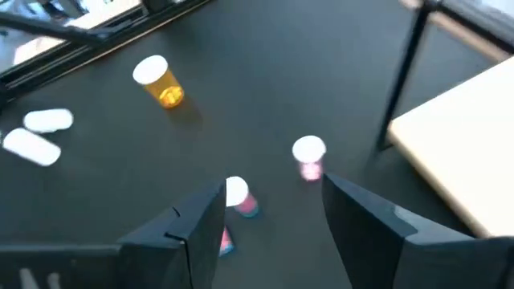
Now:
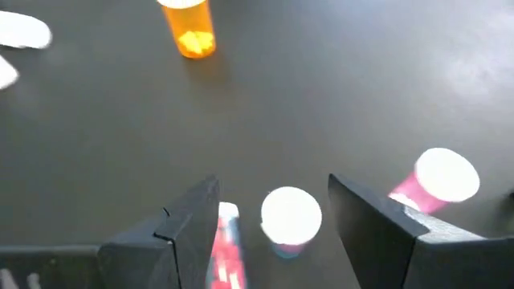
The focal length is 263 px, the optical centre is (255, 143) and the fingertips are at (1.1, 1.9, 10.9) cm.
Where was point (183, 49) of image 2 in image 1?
[164, 103]
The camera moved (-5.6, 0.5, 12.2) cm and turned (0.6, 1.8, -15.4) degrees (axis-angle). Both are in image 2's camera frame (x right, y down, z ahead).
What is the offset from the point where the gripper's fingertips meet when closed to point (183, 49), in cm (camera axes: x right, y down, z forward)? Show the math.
Match in image 1: (164, 103)
Lens distortion: small
Corrected for the turn = (164, 103) rotated by (-0.6, -1.8, 15.4) degrees = (169, 81)
Shift in y = 81 - 49 = 32 px
Pixels from centre = 81 - 143 = -62 px
Depth = (focal length * move down - pixels from centre * move ahead) / shift = (263 * 0.5 - (-62) * 12.2) / 32 = (131.5 - (-756.4)) / 32 = 887.9 / 32 = 27.7 cm
Right of the camera ~ -7.7 cm
Down from the camera ~ -10.1 cm
Offset = (right, down, depth) - fingertips = (-7.7, -10.1, 27.7) - (1.1, 1.9, 10.9) = (-8.8, -12.0, 16.8) cm
Between the fingers? no
